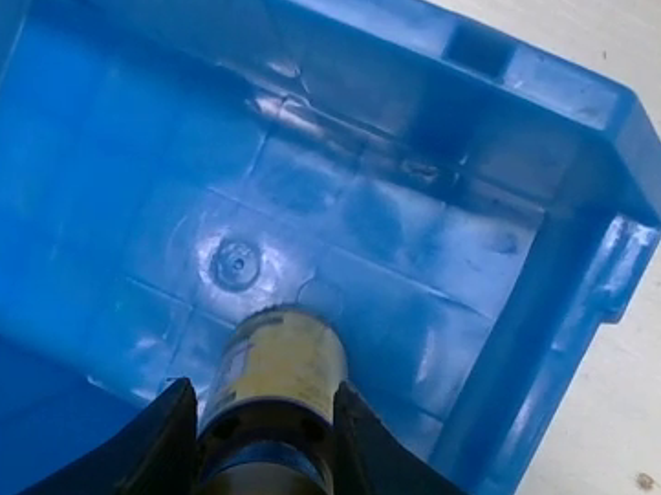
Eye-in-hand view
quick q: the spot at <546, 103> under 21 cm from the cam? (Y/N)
Y.
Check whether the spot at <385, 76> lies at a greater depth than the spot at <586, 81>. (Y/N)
Y.
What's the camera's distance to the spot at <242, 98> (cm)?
25.9 cm.
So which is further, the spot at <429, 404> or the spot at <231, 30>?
The spot at <429, 404>.
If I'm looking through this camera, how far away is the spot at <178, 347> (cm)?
26.1 cm.
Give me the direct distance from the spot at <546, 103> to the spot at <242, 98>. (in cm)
13.7 cm.
